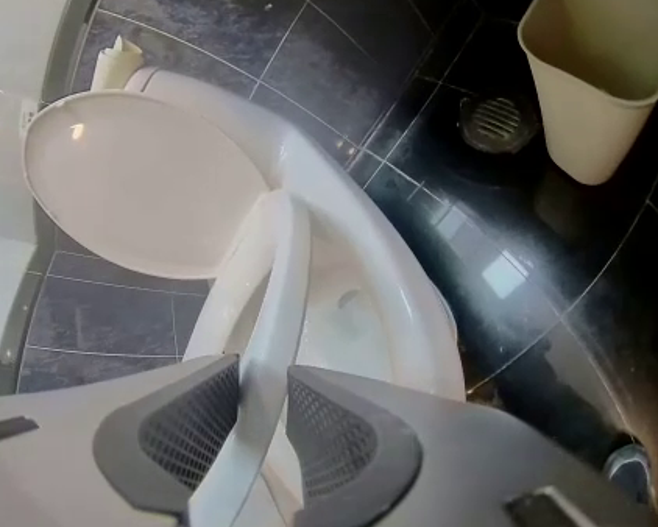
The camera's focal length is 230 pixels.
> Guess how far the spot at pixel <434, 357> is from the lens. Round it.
Roughly 21 centimetres from the viewpoint.
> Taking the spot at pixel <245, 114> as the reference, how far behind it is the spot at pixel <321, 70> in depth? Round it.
It's 16 centimetres farther away.
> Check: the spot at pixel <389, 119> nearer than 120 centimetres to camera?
yep
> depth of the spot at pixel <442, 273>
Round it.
Approximately 58 centimetres.
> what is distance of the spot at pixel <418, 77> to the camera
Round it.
Roughly 62 centimetres.
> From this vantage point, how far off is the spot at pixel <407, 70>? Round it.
62 centimetres.
